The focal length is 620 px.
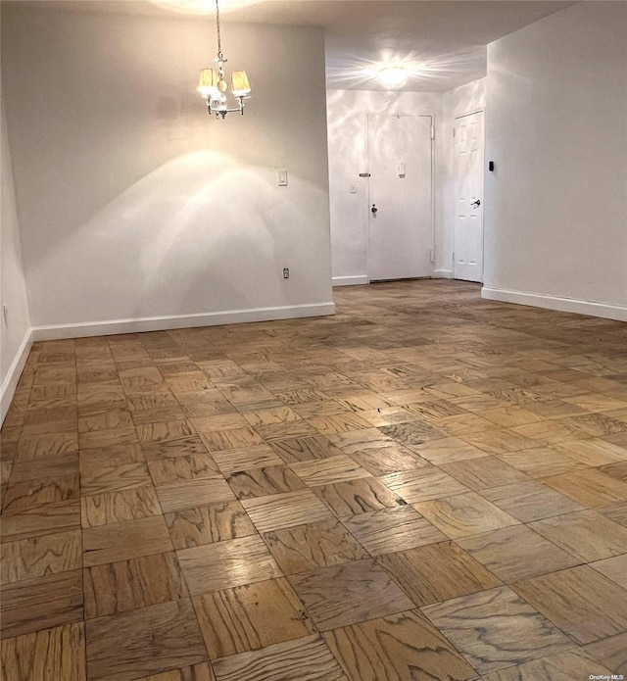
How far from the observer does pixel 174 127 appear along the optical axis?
454 cm

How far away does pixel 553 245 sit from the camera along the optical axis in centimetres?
488

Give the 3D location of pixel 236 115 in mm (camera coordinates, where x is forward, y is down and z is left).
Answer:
(4668, -1702, 581)

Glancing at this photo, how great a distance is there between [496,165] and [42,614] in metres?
5.16

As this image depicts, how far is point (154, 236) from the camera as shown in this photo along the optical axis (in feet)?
15.2

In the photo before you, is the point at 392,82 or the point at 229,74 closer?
the point at 229,74

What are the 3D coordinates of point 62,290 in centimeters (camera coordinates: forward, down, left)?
(446, -36, 181)

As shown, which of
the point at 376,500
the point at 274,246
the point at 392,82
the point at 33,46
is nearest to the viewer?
the point at 376,500

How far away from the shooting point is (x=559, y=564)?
4.41 feet

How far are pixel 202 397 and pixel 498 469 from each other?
144 centimetres

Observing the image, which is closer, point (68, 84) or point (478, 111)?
point (68, 84)

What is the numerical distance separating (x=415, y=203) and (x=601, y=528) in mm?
6651

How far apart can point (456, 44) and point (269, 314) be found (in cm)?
284

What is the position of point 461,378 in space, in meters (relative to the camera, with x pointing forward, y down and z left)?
(2.96, 0.18, -0.71)

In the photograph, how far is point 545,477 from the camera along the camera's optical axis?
181 centimetres

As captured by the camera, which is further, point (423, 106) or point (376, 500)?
point (423, 106)

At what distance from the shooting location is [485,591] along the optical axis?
4.13ft

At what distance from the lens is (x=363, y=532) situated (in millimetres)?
1528

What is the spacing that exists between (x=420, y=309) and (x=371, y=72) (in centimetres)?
267

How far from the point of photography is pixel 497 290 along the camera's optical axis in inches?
221

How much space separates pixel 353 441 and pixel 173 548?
85 cm

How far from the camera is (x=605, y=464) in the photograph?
6.16 feet

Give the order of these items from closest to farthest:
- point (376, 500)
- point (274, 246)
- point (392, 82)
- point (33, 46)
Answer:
point (376, 500), point (33, 46), point (274, 246), point (392, 82)
